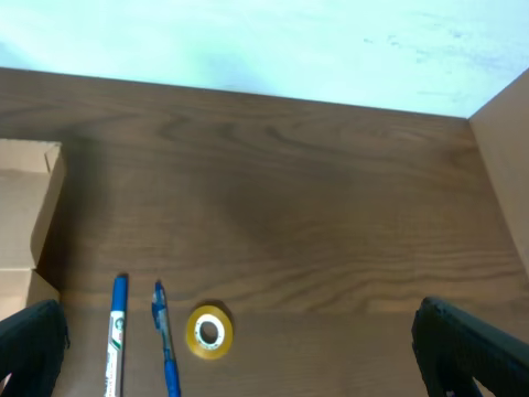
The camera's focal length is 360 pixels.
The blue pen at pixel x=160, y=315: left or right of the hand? left
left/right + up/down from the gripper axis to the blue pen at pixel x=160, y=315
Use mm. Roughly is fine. The gripper should go 91 mm to the left and 228 mm down.
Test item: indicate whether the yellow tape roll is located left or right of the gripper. Should be left.
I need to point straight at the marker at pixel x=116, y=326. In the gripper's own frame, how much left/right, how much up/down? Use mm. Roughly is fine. To center the marker at pixel x=116, y=326 on the tool axis, the gripper moves 135 mm to the left and 223 mm down.
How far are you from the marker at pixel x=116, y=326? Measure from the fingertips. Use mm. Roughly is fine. 345 mm away.
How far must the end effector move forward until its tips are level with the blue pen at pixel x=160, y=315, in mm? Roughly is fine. 249 mm ahead.
